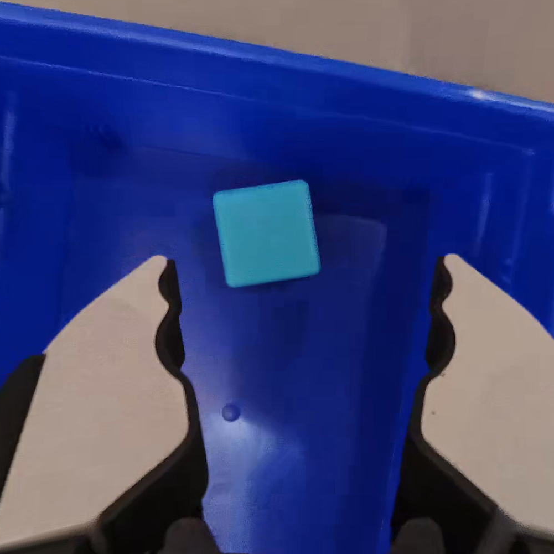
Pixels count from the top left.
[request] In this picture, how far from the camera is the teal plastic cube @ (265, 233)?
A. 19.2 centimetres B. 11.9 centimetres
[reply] A
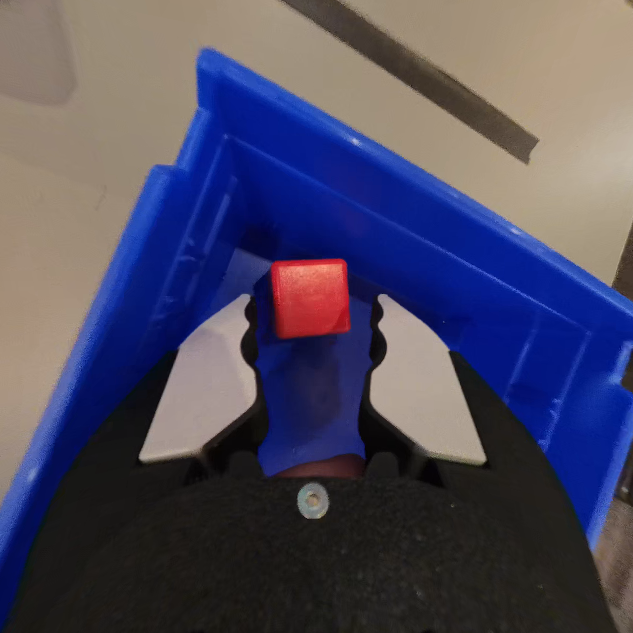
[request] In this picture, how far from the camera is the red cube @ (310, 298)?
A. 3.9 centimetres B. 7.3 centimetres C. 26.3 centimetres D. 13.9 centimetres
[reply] D
